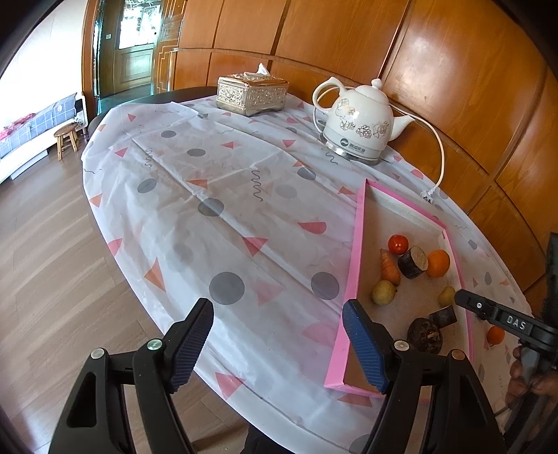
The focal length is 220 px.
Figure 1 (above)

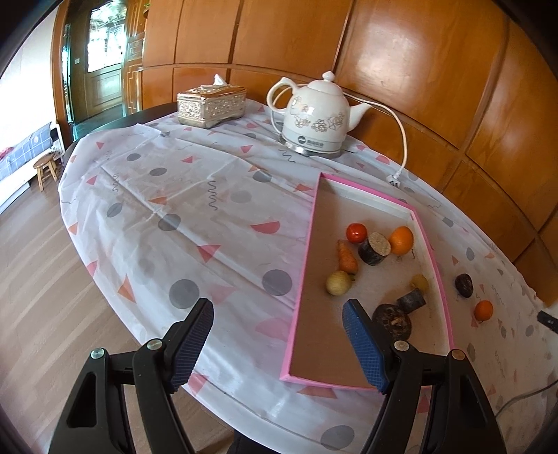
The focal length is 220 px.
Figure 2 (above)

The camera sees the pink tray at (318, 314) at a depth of 19.5 cm.
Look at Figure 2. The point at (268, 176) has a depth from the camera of 34.2 cm.
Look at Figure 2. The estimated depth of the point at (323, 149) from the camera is 42.5 cm.
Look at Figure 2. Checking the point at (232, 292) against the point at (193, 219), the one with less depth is the point at (232, 292).
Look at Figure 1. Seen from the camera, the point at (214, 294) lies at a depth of 17.3 cm.
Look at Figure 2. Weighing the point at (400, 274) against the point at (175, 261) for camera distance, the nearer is the point at (175, 261).
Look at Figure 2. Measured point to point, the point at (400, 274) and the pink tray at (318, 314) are 13.7 cm apart.
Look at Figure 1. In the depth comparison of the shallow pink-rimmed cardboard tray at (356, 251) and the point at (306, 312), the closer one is the point at (306, 312).
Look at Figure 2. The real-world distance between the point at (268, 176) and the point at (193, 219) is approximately 15.1 cm.
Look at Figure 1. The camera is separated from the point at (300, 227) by 24.6 cm.
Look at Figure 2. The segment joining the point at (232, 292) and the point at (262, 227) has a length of 9.7 cm.
